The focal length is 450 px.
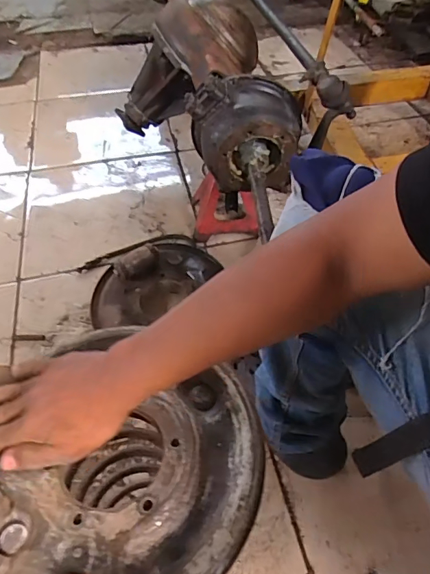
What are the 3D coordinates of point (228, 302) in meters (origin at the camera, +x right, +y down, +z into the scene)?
(0.011, 0.011, 0.360)

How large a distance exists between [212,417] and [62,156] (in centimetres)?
107.8

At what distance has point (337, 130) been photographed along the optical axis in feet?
3.439

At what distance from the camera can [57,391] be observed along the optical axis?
0.398 metres

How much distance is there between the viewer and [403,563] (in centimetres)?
63.5

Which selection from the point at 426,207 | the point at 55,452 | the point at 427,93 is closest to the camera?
the point at 426,207

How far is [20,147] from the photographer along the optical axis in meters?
1.323

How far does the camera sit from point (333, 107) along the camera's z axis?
0.696m

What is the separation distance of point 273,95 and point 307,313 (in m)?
0.512

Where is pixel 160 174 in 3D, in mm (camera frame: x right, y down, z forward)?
(-147, -313, 1231)

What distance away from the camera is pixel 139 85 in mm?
1039

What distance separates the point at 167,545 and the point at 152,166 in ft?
3.390

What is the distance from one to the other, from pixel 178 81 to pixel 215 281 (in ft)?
2.518

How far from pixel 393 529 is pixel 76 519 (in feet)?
1.568

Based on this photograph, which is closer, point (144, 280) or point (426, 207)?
point (426, 207)

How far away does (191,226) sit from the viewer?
3.544 feet

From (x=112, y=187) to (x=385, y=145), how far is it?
2.628ft

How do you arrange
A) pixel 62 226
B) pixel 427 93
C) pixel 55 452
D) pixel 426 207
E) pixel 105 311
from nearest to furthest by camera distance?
pixel 426 207 → pixel 55 452 → pixel 105 311 → pixel 62 226 → pixel 427 93

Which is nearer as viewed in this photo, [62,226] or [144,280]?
[144,280]

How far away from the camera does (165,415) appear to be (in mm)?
462

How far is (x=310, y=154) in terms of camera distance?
0.453 metres

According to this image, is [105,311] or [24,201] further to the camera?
[24,201]

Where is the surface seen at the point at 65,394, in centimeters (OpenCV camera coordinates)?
(-12.4, 8.8, 39.6)
